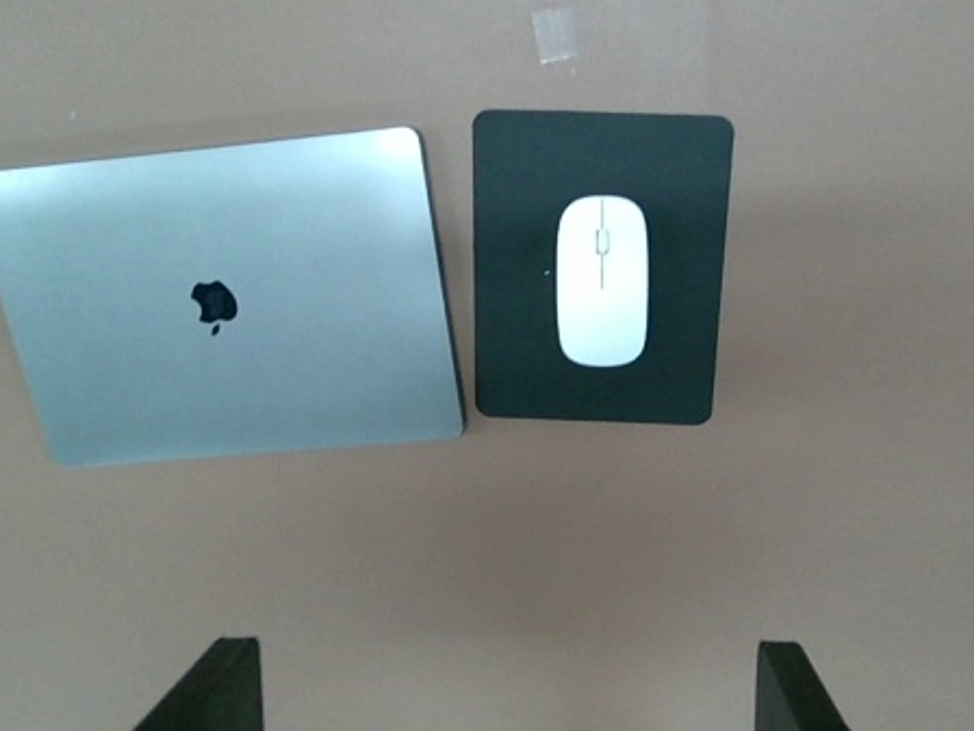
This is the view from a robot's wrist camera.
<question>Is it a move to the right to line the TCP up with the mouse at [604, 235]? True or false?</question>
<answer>true</answer>
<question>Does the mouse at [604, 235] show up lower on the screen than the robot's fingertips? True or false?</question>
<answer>False.</answer>
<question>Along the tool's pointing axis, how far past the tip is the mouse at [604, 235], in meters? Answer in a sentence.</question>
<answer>For the fingertips to be even with the mouse at [604, 235], the arm must advance 0.387 meters.</answer>
